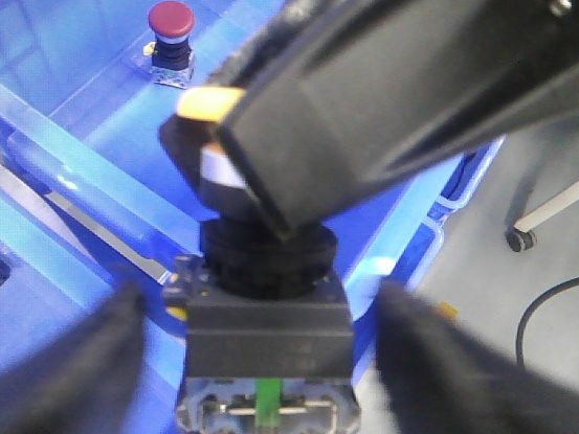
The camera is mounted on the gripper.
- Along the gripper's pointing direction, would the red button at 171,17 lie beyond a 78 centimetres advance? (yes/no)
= no
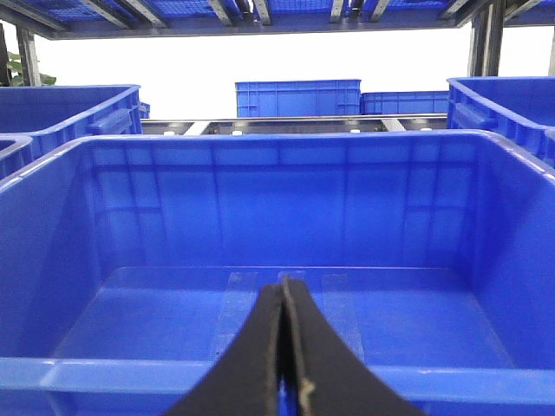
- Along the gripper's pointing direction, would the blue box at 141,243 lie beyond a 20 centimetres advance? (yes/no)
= yes
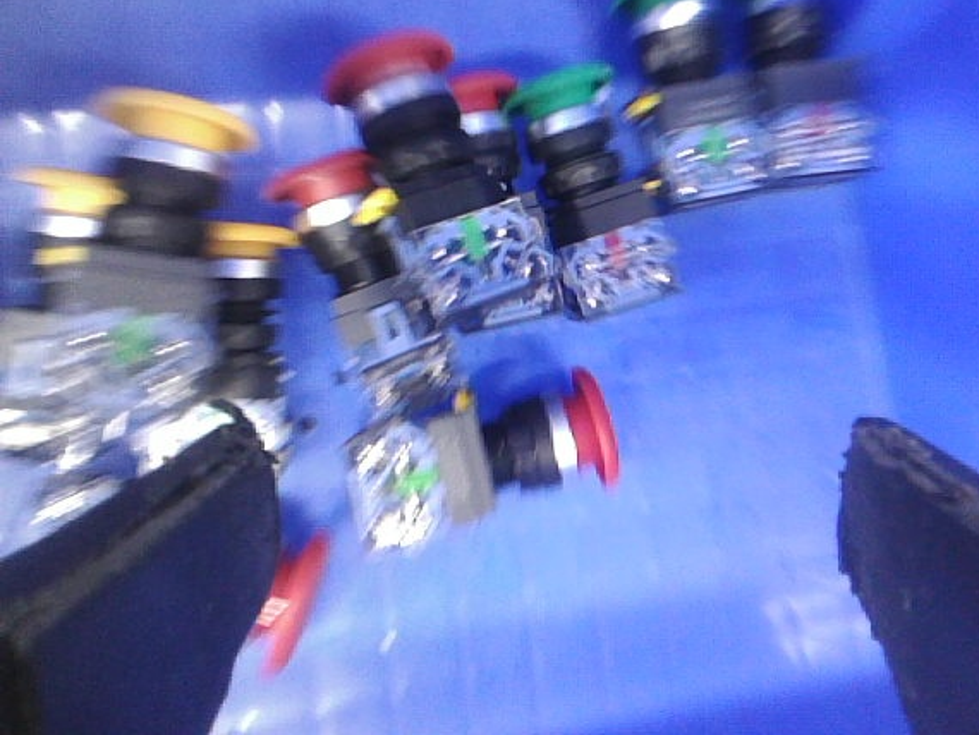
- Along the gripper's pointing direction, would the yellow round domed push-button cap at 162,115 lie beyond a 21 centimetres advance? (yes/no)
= no
